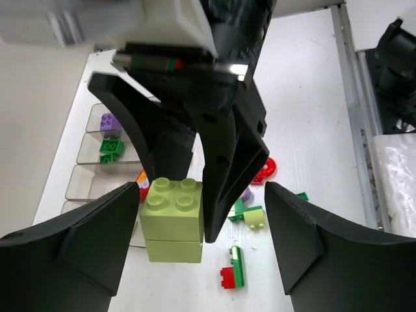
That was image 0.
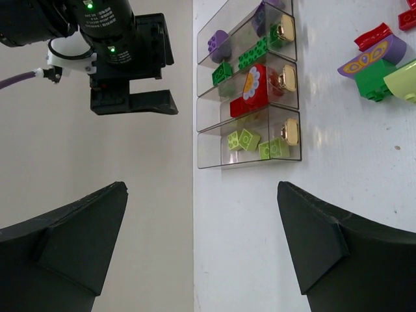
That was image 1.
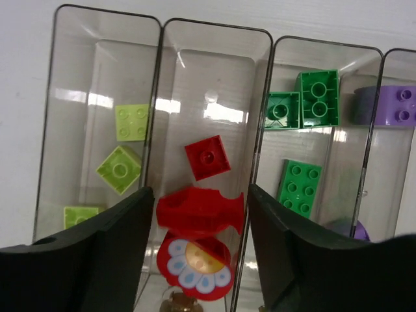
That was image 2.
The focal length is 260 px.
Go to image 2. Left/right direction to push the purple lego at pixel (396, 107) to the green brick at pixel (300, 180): left.
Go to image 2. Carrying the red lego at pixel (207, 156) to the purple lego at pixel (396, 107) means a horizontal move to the right in the frame.
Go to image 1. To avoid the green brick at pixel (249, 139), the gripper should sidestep left.
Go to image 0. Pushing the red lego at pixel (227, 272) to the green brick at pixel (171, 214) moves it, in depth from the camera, closer
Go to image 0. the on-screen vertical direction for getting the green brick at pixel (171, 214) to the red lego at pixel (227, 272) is down
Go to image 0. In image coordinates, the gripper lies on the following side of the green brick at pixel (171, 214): right.
